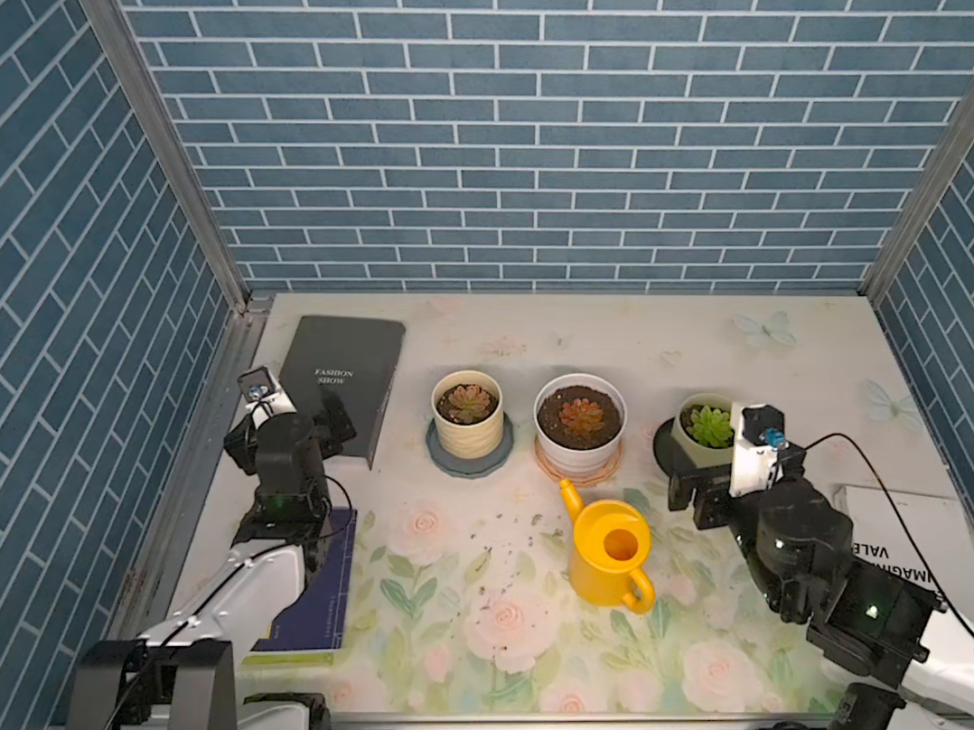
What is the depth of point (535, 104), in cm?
97.7
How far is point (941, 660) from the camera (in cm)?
50.6
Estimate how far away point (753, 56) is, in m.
0.93
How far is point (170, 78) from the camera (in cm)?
94.5
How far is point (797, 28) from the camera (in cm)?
90.0
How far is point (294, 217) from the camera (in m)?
1.13
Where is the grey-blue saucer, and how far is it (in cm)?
(466, 468), 99.1 cm
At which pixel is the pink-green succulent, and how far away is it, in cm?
(463, 403), 97.1 cm
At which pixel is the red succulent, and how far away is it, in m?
(584, 416), 0.935 m
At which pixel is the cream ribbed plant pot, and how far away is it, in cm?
(467, 404), 96.9 cm
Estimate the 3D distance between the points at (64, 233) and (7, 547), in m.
0.36
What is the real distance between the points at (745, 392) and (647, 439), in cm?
20.2
